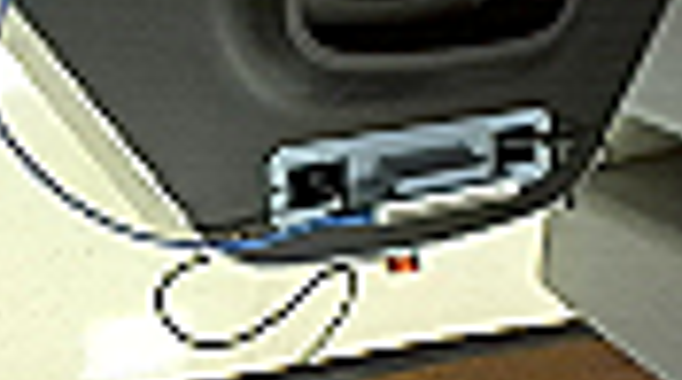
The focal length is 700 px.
| sensor-to-spot at [298, 151] distance | 43.1 centimeters. |
| the spot at [414, 158] camera distance | 47.3 centimeters. |
| range the spot at [298, 151] to the spot at [344, 345] | 60.8 centimeters. |
| the spot at [616, 236] distance from viewpoint | 97.6 centimeters. |
| range the spot at [282, 50] to the spot at [337, 213] | 10.6 centimeters. |
| the spot at [282, 50] range from camera | 39.6 centimeters. |
| the spot at [42, 267] camera distance | 75.0 centimeters. |
